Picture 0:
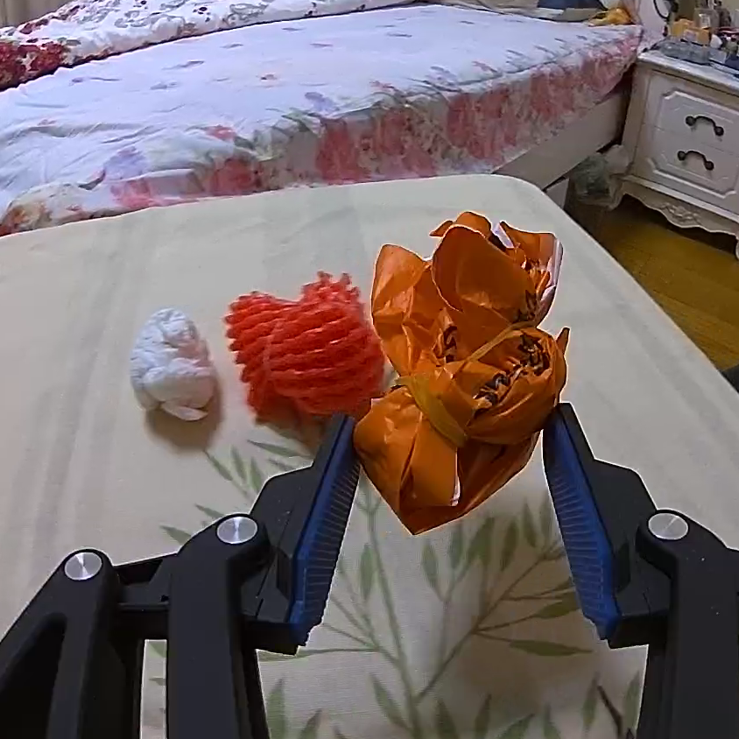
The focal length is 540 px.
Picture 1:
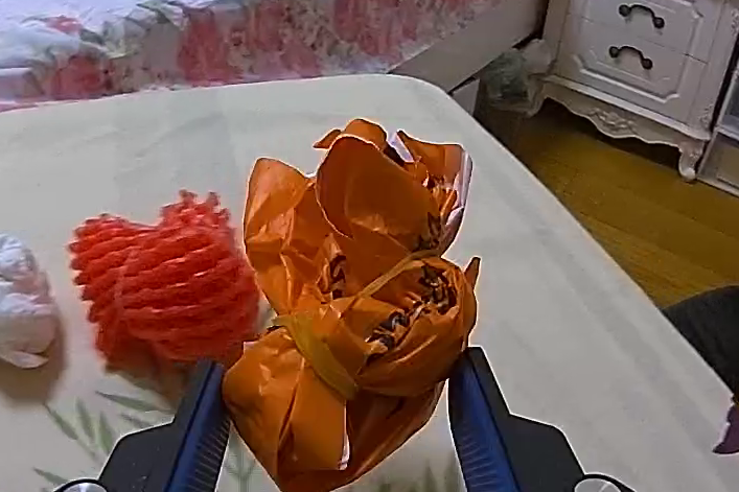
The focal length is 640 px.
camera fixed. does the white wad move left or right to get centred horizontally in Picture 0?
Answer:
Right
